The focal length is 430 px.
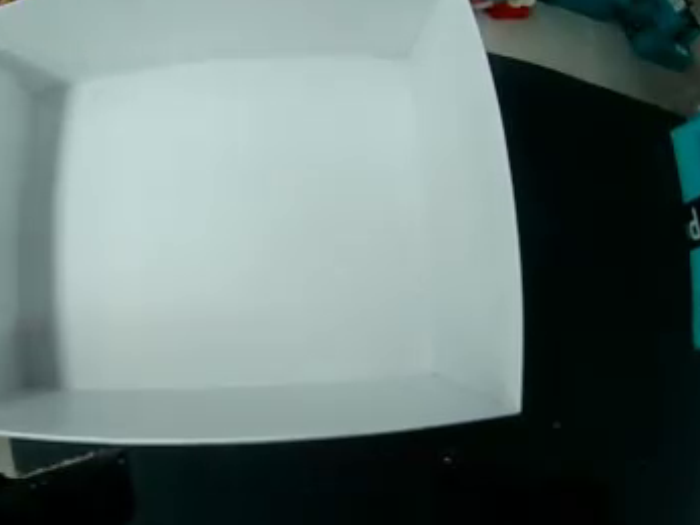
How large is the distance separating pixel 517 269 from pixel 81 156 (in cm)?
35.6

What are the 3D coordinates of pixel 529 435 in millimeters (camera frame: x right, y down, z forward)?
(180, 159, 365)

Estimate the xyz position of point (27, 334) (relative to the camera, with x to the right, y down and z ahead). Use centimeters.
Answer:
(-28.5, 5.8, 29.6)

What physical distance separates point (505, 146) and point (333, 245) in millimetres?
167

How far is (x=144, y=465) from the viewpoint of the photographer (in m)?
0.304

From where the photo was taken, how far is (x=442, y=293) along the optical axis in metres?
0.331

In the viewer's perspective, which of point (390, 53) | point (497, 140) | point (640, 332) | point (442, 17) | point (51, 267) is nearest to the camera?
point (497, 140)

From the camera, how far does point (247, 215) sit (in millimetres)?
339

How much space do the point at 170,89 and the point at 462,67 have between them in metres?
0.247

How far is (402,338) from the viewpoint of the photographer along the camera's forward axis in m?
0.351

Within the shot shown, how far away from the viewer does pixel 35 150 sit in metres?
0.312

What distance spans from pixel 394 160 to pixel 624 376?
33.9cm

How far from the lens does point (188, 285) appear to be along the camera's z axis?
0.326m

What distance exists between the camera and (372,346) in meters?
0.346

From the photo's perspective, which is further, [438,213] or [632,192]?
[632,192]

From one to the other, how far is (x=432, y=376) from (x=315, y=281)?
4.89 inches

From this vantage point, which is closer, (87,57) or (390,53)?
(87,57)

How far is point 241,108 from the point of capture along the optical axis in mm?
346

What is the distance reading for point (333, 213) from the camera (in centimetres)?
35.1

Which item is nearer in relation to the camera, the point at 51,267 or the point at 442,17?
the point at 442,17

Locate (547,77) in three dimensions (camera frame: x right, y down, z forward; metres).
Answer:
(0.226, -0.208, 0.410)

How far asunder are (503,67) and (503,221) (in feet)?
0.853

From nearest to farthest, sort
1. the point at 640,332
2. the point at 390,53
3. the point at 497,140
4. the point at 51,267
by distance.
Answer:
the point at 497,140 < the point at 51,267 < the point at 390,53 < the point at 640,332
